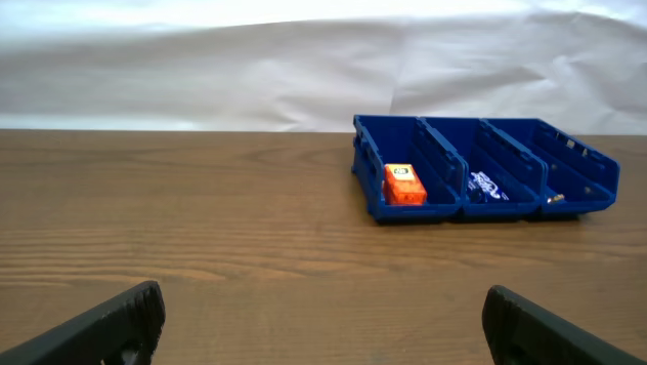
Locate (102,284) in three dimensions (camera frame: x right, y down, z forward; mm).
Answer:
(-205, 95, 301)

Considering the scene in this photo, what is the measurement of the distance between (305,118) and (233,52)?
0.165m

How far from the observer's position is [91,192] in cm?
42.0

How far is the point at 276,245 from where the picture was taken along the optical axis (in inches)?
14.25

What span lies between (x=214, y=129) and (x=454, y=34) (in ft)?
1.469

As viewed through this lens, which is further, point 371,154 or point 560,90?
point 560,90

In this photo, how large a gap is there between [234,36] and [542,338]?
558mm

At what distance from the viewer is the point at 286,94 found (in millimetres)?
584

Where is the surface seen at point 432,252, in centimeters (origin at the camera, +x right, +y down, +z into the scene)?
(12.0, 7.8, 36.9)

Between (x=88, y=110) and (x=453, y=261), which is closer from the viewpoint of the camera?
(x=453, y=261)

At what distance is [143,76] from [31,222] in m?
0.288

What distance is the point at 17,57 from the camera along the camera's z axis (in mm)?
509

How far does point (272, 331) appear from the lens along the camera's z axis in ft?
0.899

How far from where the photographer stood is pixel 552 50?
0.593 meters

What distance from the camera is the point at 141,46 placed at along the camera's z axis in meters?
0.518

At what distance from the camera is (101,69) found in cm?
53.1

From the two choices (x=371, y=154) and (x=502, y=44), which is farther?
(x=502, y=44)

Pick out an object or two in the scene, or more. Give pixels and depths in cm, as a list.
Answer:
- tray (485,211): 39.9 cm
- orange candy (402,184): 40.0 cm
